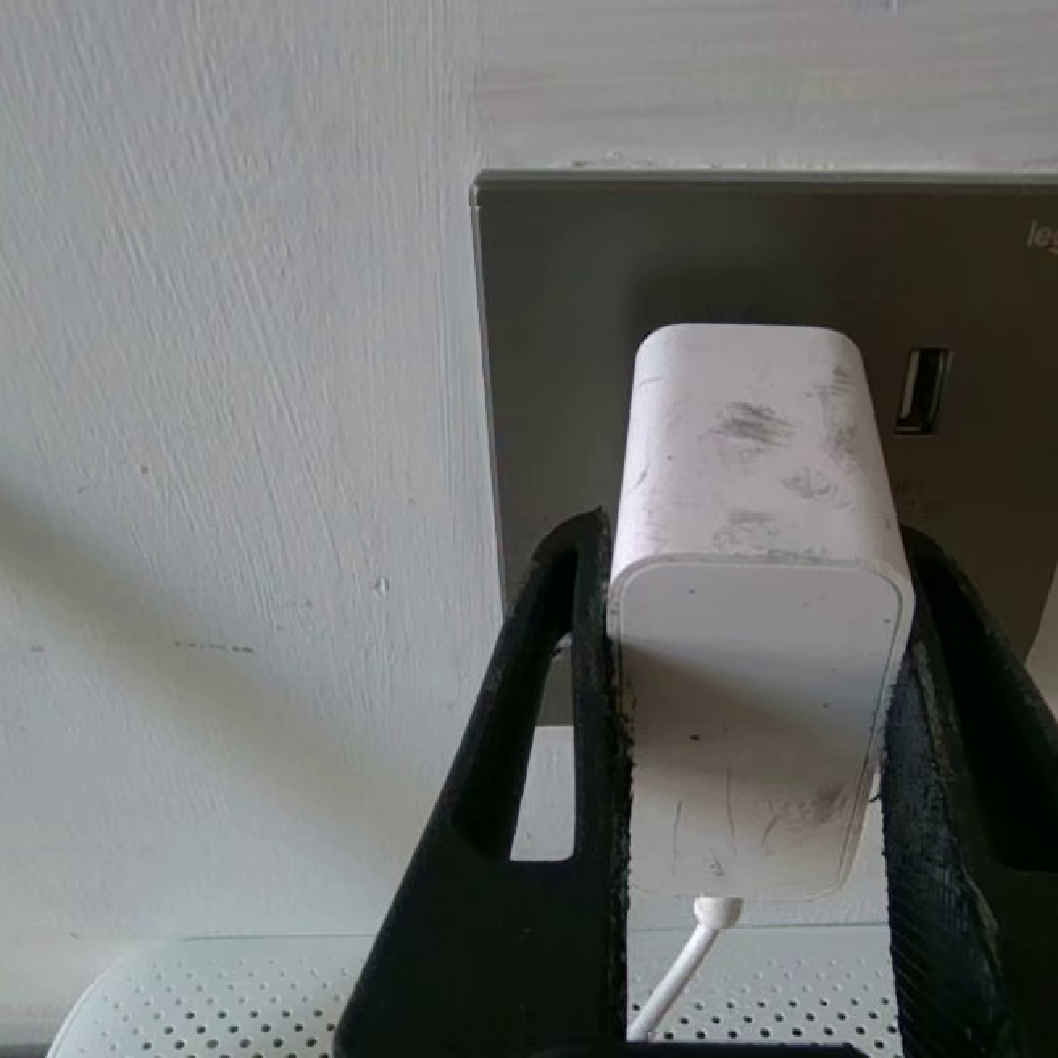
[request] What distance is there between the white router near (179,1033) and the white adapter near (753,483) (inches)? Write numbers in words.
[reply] Six inches
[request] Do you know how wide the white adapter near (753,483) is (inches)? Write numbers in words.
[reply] One inch
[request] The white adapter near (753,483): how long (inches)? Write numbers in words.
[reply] Three inches
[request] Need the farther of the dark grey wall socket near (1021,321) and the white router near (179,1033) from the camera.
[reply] The white router
